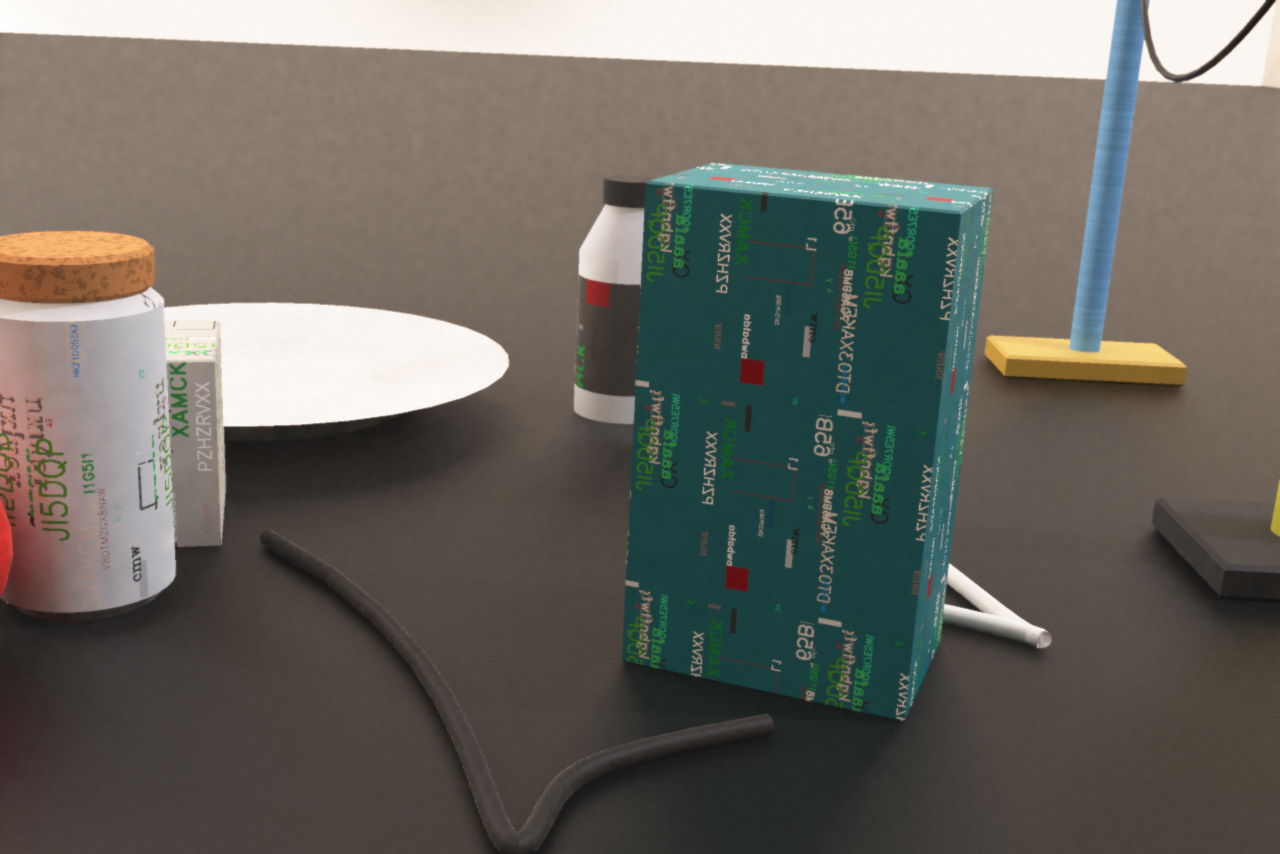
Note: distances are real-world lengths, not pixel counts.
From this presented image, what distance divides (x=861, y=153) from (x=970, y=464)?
1.57m

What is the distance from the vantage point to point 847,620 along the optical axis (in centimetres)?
46.5

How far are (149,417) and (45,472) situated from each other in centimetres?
3.8

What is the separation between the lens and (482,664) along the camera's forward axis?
0.49 m

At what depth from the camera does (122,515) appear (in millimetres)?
501

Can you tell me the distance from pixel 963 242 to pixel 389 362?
1.572ft

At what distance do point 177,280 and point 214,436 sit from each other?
1.792 ft

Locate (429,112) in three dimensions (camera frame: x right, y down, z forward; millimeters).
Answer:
(-367, -549, 2552)

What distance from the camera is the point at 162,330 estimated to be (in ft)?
1.66

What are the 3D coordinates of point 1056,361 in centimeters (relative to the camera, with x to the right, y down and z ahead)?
(25.9, -4.1, 90.8)

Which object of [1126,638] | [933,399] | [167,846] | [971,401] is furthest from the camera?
[971,401]

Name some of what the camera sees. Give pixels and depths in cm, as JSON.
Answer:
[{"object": "box", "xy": [800, 428], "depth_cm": 45.5}]

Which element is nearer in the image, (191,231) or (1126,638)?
(1126,638)

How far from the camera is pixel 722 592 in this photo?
47.9 cm

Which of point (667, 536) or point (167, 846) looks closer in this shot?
point (167, 846)

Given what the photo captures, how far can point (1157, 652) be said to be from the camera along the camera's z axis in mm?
529

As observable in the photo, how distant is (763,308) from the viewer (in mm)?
449

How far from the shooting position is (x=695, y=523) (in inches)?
18.74
